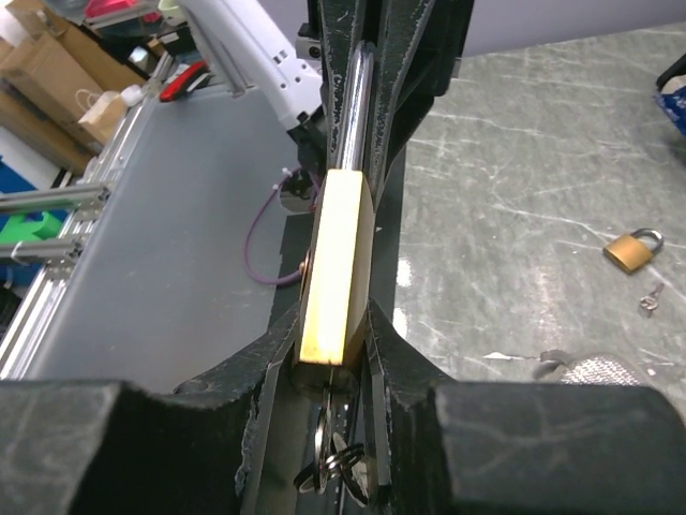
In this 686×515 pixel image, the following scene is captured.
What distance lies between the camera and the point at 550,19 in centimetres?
65.7

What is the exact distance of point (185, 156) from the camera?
767 millimetres

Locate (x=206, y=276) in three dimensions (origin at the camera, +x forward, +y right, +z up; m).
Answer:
(0.605, -0.207, -0.030)

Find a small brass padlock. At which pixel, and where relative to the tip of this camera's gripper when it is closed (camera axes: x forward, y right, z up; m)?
(632, 249), offset (0.296, 0.306, 0.025)

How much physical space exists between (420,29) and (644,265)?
42.9 centimetres

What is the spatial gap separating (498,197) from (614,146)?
159 millimetres

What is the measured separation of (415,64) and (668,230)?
1.417 feet

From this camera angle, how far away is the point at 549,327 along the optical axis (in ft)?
1.450

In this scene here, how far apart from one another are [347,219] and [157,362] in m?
0.542

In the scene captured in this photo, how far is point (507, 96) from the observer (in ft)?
2.051

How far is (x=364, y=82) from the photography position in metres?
0.143

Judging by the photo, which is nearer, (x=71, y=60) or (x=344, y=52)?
(x=344, y=52)

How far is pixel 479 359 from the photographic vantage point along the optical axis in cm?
44.6

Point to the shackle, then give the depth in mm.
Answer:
[354, 107], 140 mm

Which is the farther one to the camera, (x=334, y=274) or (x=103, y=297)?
(x=103, y=297)

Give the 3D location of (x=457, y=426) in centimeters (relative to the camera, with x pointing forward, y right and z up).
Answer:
(3.6, 0.9, -1.4)

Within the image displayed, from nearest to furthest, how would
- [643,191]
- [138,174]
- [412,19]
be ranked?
[412,19]
[643,191]
[138,174]

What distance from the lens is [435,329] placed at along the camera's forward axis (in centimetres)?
47.6

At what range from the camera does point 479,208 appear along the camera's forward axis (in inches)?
21.25
